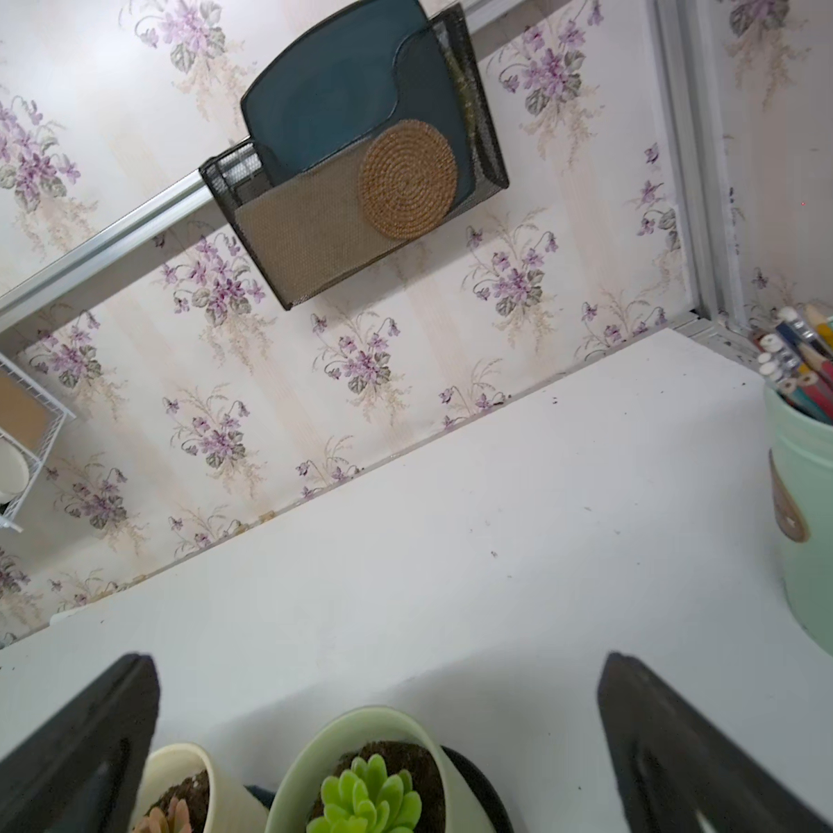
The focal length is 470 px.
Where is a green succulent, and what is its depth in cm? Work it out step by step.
Position in the image: (368, 796)
Edges: (319, 793), (418, 793)
Size in the image = 418 − 319 = 99 px
True size ≈ 5.1 cm
Depth = focal length × true size ÷ size in the image = 470 × 5.1 ÷ 99 = 24.2 cm
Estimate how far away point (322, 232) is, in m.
0.471
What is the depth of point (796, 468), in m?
0.223
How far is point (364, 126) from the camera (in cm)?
42.7
